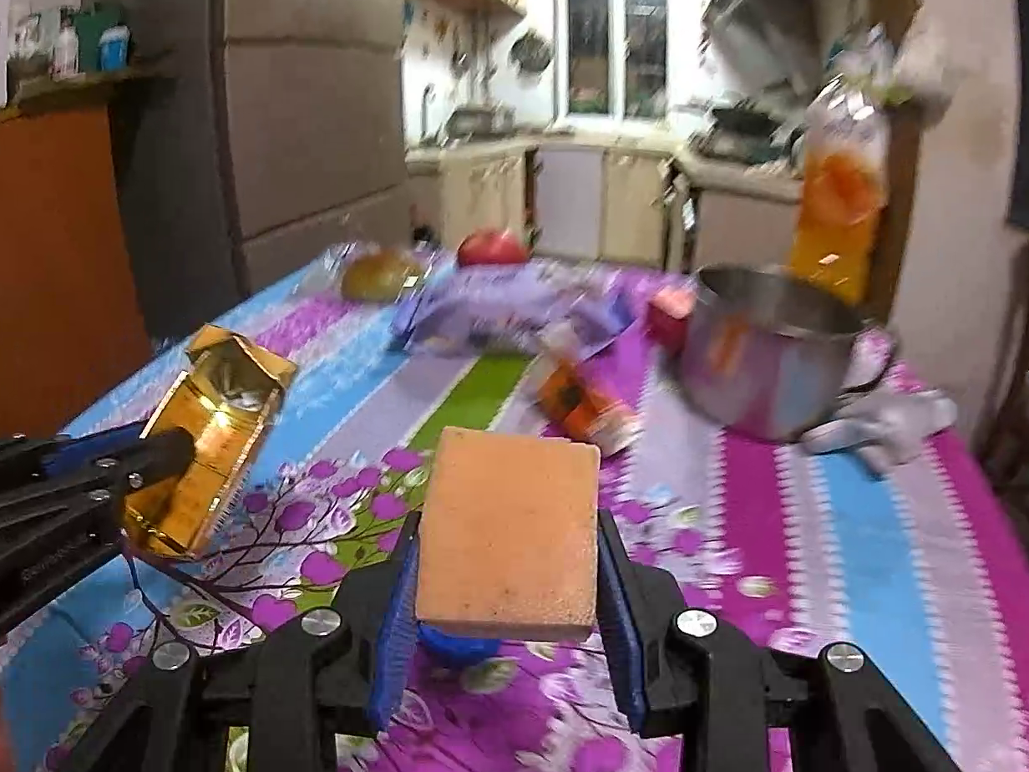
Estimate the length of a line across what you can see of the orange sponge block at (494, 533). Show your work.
True span ~ 3.7 cm
Endpoints: (418, 530), (595, 539)
Span in pixels = sqrt((595 - 418)**2 + (539 - 530)**2) = 177 px
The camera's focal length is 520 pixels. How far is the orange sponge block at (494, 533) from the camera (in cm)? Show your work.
Distance from the camera = focal length * true span / span in pixels = 520 * 3.7 / 177 = 10.9 cm
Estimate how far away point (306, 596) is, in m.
0.216
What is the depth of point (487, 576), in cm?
9.7
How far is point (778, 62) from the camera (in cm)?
169.6
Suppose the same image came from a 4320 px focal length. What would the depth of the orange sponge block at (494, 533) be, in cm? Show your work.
Distance from the camera = focal length * true span / span in pixels = 4320 * 3.7 / 177 = 90.3 cm
